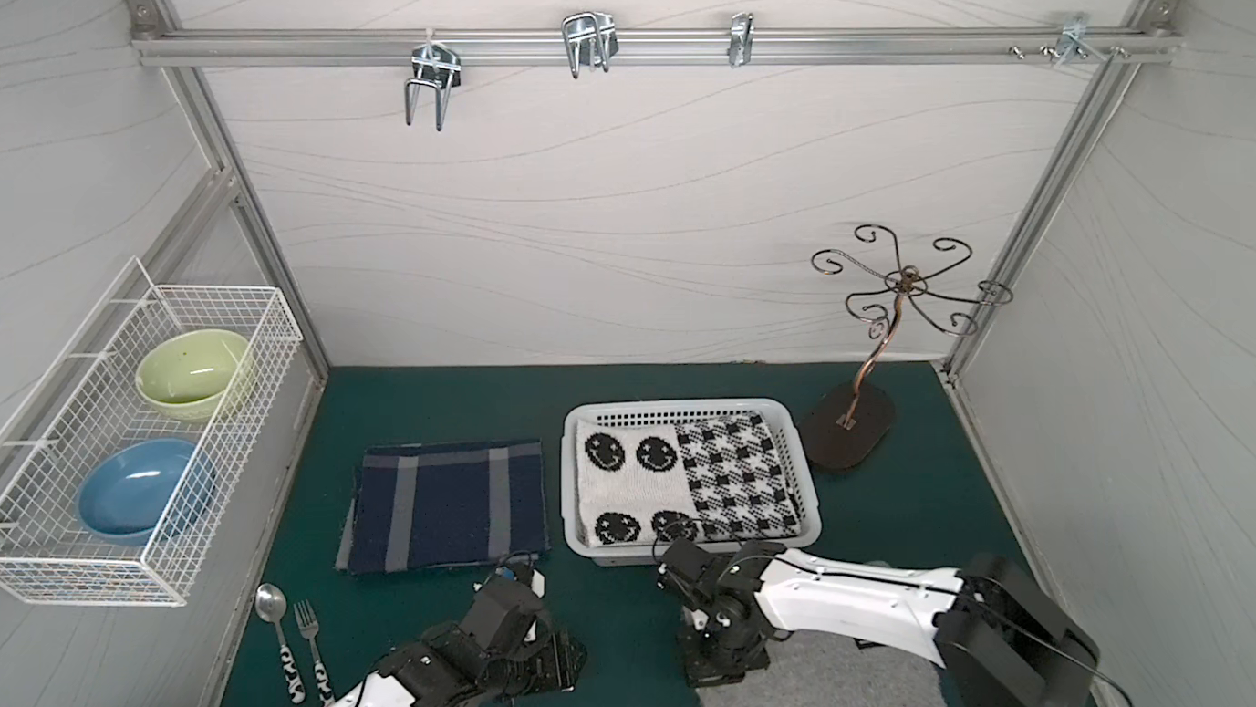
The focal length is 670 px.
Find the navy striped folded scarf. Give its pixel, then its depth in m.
(412, 505), 1.013 m
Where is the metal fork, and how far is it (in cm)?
(306, 621), 91.9 cm
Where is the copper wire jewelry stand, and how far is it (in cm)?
(846, 426), 112.4 cm
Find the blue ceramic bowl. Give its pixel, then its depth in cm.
(137, 492), 66.9 cm
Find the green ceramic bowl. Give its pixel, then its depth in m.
(187, 375), 0.746 m
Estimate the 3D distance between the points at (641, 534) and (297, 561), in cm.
50.2
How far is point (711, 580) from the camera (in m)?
0.71
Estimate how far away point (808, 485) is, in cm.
94.4
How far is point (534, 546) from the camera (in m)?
0.97
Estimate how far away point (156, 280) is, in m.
0.77
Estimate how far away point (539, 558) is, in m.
0.98
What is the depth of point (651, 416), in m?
1.05
